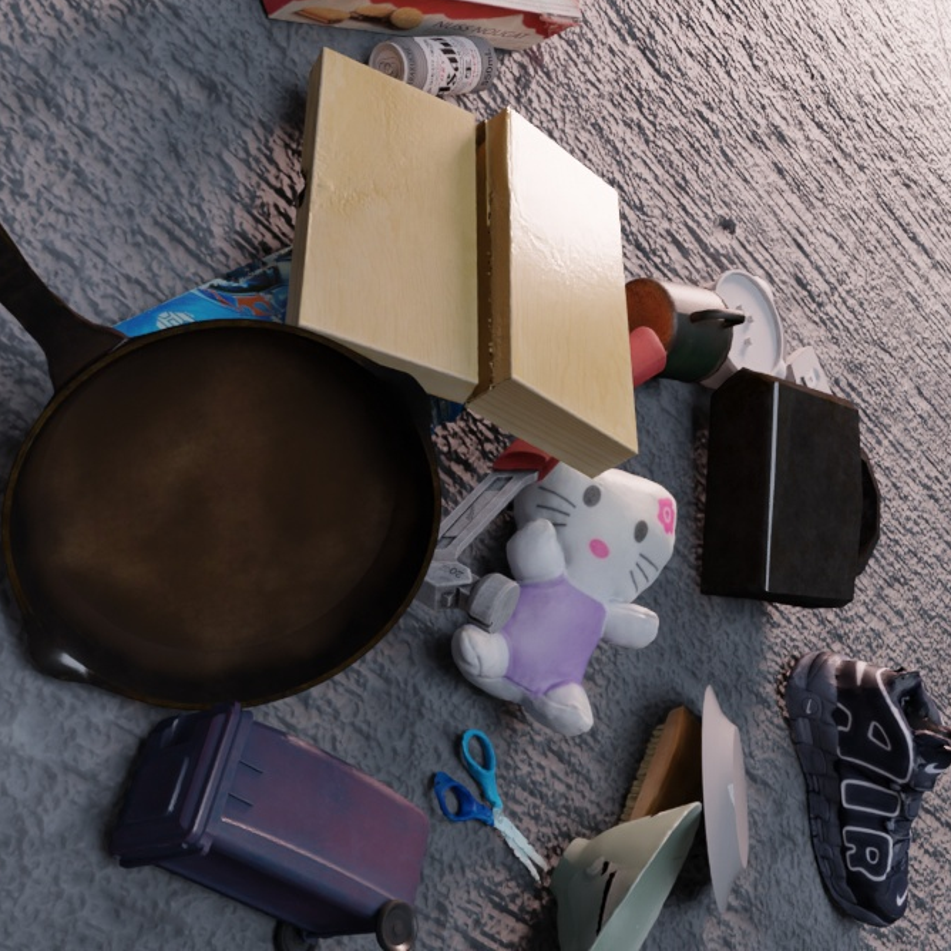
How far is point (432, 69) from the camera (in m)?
0.98
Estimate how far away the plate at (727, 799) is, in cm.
102.3
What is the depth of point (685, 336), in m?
1.06
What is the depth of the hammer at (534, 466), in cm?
93.0
